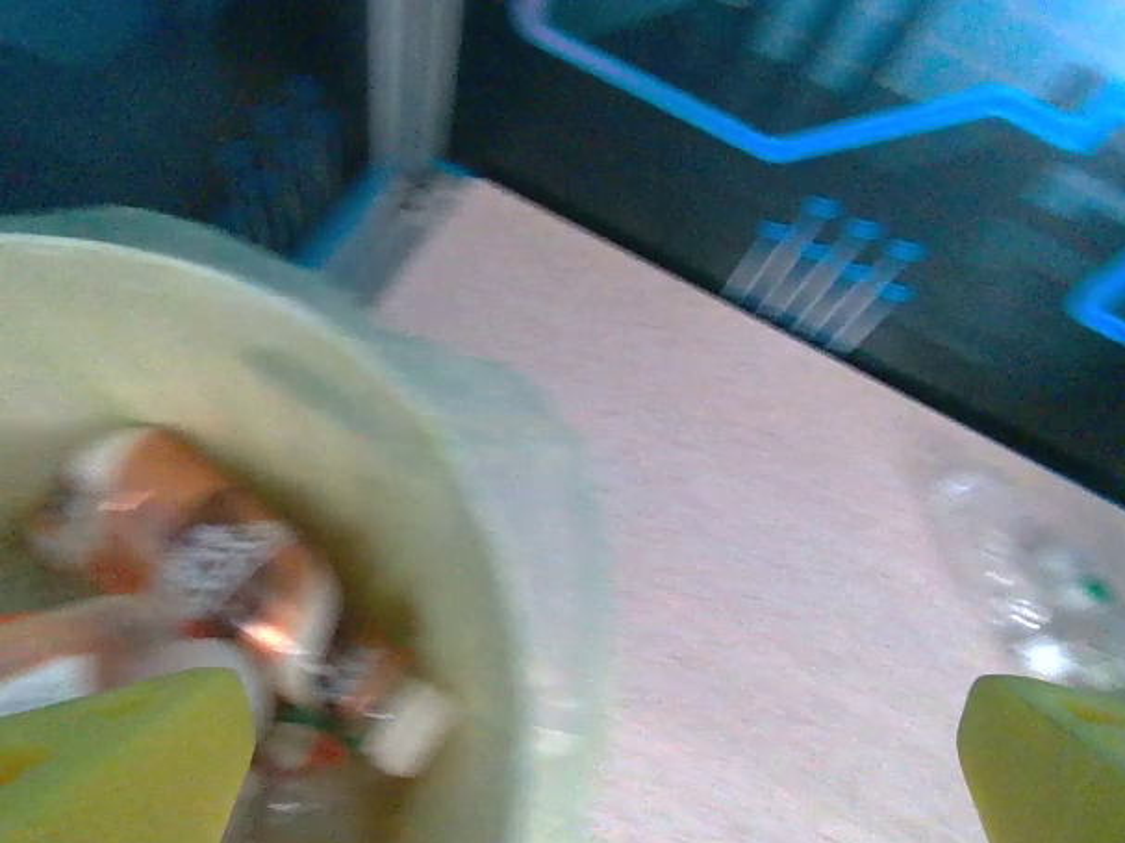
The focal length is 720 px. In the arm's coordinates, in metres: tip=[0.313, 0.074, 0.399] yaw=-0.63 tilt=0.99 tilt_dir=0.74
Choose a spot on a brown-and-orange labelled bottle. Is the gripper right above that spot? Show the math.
Brown-and-orange labelled bottle: at (141, 517)
Where the gripper would land: (478, 767)
Error right in the picture ≈ -0.121 m
Error up in the picture ≈ 0.083 m
Picture right, in the arm's axes = (cos(yaw), sin(yaw)) = (cos(-0.63), sin(-0.63)) = (0.808, -0.589)
Picture up, in the arm's axes = (-sin(yaw), cos(yaw)) = (0.589, 0.808)
Move = error right × picture right + error up × picture up = -0.121 × (0.808, -0.589) + 0.083 × (0.589, 0.808) = (-0.049, 0.138) m
Goal = tip + move = (0.313, 0.074) + (-0.049, 0.138) = (0.264, 0.212) m
Length of the move = √((-0.049)² + 0.138²) = 0.146 m
Lined up (within 0.02 m)? 0.146 ≥ 0.02, so no
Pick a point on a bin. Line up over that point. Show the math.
Bin: at (414, 454)
Where the gripper would land: (478, 767)
Error right in the picture ≈ -0.028 m
Error up in the picture ≈ 0.086 m
Picture right, in the arm's axes = (cos(yaw), sin(yaw)) = (cos(-0.63), sin(-0.63)) = (0.808, -0.589)
Picture up, in the arm's axes = (-sin(yaw), cos(yaw)) = (0.589, 0.808)
Move = error right × picture right + error up × picture up = -0.028 × (0.808, -0.589) + 0.086 × (0.589, 0.808) = (0.028, 0.086) m
Goal = tip + move = (0.313, 0.074) + (0.028, 0.086) = (0.341, 0.160) m
Length of the move = √(0.028² + 0.086²) = 0.090 m
Lined up already (within 0.02 m)? 0.090 ≥ 0.02, so no
